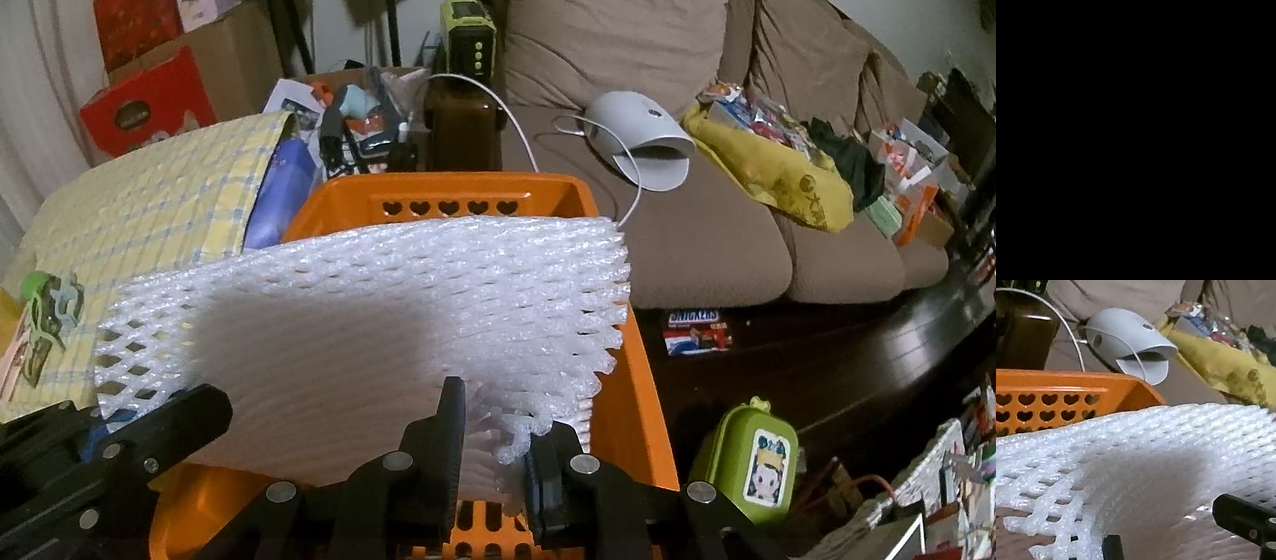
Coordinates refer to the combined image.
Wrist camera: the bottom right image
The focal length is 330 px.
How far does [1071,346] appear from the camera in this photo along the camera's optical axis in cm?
72.7

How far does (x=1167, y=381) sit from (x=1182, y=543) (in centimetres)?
65.0

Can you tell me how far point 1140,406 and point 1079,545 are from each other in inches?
11.48

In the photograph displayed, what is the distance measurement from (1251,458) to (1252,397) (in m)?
0.79

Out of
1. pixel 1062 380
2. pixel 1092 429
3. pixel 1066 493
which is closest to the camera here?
pixel 1066 493

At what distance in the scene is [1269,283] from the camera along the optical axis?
1.27m

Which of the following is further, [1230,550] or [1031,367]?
[1031,367]

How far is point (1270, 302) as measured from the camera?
1.31m

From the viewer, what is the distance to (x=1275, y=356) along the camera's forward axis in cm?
116.1

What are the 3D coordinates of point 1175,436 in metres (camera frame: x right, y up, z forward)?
(0.020, -0.008, 0.168)

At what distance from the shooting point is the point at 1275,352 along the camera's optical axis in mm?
1167

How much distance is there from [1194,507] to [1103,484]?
6.5 cm

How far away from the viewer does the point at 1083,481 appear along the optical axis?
12.6 centimetres

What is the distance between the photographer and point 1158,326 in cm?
97.5

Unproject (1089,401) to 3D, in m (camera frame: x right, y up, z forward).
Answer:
(-0.054, 0.022, 0.385)

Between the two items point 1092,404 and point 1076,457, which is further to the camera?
point 1092,404

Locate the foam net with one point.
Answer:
[1120,479]

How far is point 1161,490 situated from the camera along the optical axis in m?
0.16
